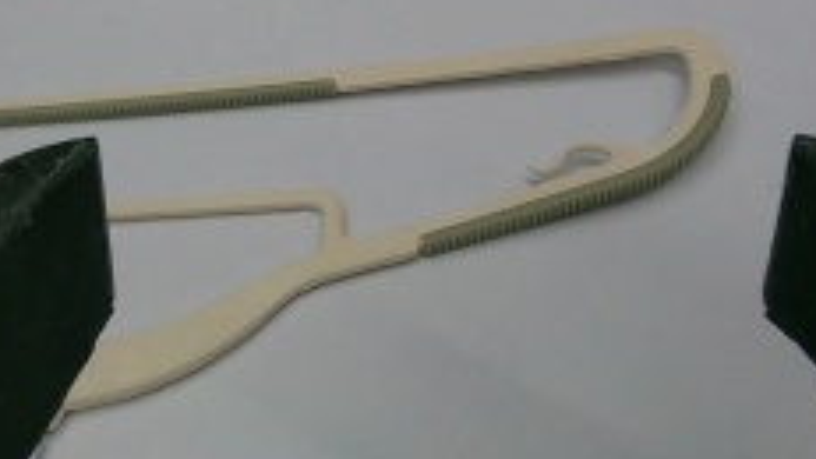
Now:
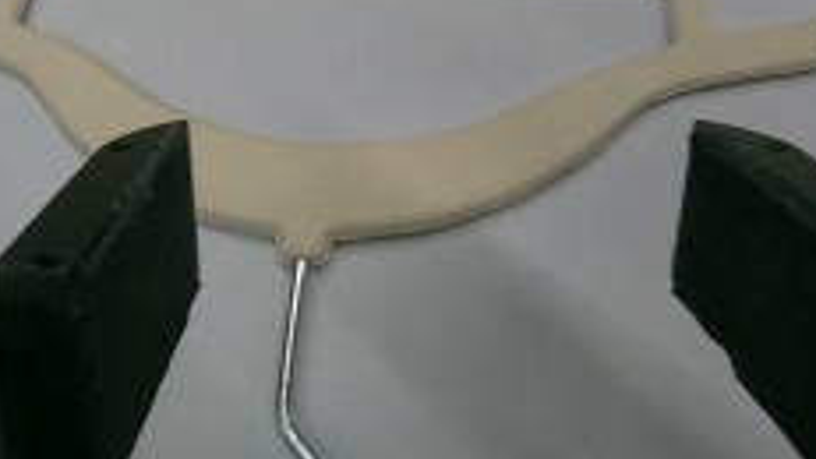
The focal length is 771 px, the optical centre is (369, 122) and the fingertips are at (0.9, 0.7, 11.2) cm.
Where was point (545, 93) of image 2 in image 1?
[228, 293]
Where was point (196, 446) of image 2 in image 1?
out of view
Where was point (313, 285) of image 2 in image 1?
[48, 447]
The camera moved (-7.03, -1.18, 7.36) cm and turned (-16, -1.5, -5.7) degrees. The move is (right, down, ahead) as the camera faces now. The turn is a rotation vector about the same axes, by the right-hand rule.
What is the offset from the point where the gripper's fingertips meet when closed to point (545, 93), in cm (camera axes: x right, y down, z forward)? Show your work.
Same point in image 1: (228, 293)
Lens distortion: small
With the camera's turn undone = (228, 293) rotated by (16, 1.5, 5.7) degrees = (246, 62)
Parallax in x = 246 − 545 = -299 px
Pixels from centre = 246 − 369 = -123 px
Depth = (focal length × move right − pixels from centre × move ahead) / parallax = (771 × (-7.03) − (-123) × 7.36) / (-299) = (-5420.13 − (-905.28)) / (-299) = -4514.85 / (-299) = 15.1 cm
Right of the camera = (x − centre x) × depth / focal length = (545 − 369) × 15.1 / 771 = 3.4 cm
Down from the camera = (y − centre y) × depth / focal length = (93 − 122) × 15.1 / 771 = -0.6 cm
From the fingertips = (right, down, depth) − fingertips = (3.4, -0.6, 15.1) − (0.9, 0.7, 11.2) = (2.5, -1.3, 3.9) cm
Would the fingertips close on that exact spot? no
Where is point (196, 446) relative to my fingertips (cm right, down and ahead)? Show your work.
Same point in image 1: out of view, so can't triangulate
Estimated depth ≈ 12.2 cm
Right of the camera = (x − centre x) × depth / focal length = (196 − 369) × 12.2 / 771 = -2.7 cm
Down from the camera = (y − centre y) × depth / focal length = (446 − 122) × 12.2 / 771 = 5.1 cm
From the fingertips = (right, down, depth) − fingertips = (-2.7, 5.1, 12.2) − (0.9, 0.7, 11.2) = (-3.6, 4.4, 1.0) cm
Would the fingertips close on that exact spot? no
